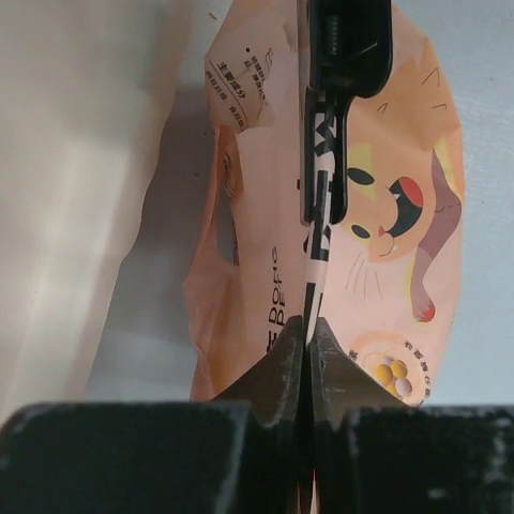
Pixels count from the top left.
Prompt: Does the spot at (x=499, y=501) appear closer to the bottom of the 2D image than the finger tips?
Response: Yes.

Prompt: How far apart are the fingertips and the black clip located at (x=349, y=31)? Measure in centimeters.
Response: Around 8.9 cm to the black clip located at (x=349, y=31).

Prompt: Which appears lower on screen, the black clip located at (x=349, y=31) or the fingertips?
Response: The fingertips are lower in the photo.

